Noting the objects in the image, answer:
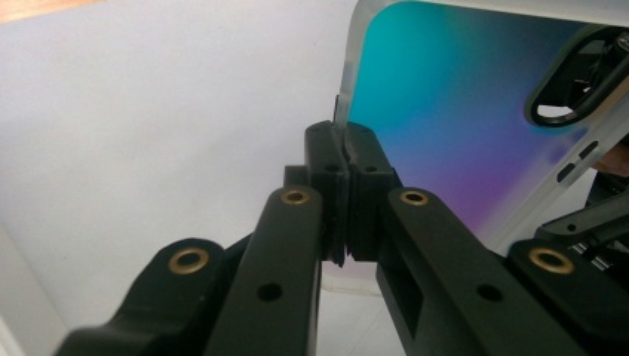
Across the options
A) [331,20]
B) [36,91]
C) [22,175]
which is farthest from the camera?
[331,20]

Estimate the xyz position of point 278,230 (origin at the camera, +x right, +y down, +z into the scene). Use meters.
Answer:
(-0.008, 0.011, 0.069)

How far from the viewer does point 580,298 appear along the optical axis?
0.180ft

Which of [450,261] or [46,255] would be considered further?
[46,255]

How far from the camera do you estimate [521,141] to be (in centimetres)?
12.8

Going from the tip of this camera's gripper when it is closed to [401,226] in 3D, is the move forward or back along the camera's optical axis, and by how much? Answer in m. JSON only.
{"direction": "back", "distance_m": 0.037}

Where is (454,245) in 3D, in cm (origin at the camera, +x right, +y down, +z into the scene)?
(2.8, 1.3, 6.4)

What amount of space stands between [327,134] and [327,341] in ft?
0.524

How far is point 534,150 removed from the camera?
0.431 ft

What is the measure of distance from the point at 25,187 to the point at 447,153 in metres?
0.261

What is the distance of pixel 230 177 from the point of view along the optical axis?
0.258 meters

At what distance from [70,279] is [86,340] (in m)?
0.194

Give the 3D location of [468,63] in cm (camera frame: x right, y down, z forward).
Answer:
(5.0, -3.7, 10.3)

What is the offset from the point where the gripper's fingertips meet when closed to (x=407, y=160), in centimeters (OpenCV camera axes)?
(3.5, -0.3, 3.0)

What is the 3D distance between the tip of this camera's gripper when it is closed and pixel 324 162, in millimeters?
14

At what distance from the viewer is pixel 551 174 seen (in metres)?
0.142

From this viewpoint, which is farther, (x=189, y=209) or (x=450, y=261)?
(x=189, y=209)

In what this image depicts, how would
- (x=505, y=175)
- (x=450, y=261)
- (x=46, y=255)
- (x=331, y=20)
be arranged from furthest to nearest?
(x=331, y=20) → (x=46, y=255) → (x=505, y=175) → (x=450, y=261)

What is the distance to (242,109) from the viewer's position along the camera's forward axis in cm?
29.9

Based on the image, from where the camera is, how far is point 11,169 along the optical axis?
217 millimetres

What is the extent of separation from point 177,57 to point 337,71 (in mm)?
167

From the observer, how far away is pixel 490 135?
12.6cm

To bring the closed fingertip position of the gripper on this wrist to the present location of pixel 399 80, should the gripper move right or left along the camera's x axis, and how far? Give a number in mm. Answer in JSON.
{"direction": "right", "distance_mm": 24}

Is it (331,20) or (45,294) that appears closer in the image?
(45,294)

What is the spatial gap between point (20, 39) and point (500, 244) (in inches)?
15.75

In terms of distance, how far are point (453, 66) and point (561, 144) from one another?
64mm

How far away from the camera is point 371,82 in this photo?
10.8cm
